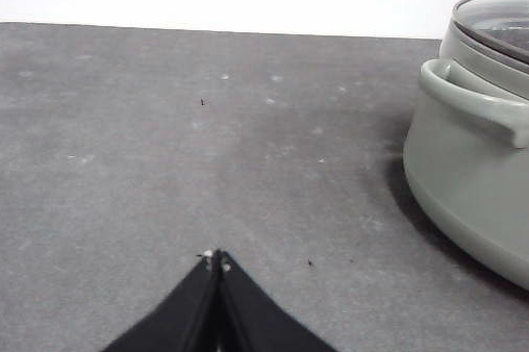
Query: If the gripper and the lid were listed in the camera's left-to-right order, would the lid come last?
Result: yes
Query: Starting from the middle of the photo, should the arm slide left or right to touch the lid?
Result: right
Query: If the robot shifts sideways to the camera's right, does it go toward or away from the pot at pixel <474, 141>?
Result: toward
